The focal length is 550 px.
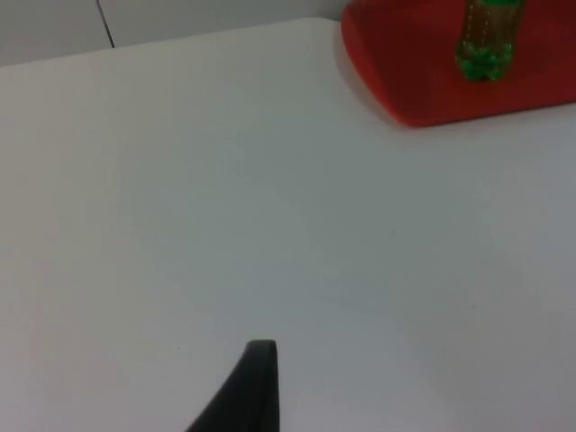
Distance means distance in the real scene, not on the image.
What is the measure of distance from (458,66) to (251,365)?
24.30 inches

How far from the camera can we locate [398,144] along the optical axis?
0.588 meters

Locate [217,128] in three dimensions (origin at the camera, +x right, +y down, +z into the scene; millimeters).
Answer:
(-83, -109, 616)

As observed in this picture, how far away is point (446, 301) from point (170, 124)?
35.8cm

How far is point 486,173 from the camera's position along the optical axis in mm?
554

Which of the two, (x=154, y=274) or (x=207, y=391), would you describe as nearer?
(x=207, y=391)

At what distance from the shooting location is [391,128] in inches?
23.78

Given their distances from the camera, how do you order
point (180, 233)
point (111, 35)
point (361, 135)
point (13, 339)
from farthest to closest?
1. point (111, 35)
2. point (361, 135)
3. point (180, 233)
4. point (13, 339)

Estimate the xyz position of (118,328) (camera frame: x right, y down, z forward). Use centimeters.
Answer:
(-14.3, 8.4, 45.9)

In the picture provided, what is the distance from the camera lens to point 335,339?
1.454 ft

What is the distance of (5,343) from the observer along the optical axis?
17.86 inches

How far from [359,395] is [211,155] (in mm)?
300

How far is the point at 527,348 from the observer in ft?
1.419

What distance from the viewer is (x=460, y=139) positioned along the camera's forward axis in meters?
0.588

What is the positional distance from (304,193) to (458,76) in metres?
0.252

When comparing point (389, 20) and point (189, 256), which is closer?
point (189, 256)

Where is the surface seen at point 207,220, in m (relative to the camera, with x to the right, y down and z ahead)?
(-0.081, -0.005, 0.529)

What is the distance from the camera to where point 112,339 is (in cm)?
45.1

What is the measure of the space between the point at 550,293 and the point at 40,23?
0.637m

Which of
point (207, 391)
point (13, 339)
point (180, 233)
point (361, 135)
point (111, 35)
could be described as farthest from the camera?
point (111, 35)

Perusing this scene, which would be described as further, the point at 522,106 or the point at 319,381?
the point at 522,106

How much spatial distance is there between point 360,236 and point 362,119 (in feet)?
0.550

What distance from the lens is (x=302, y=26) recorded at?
74.3 cm
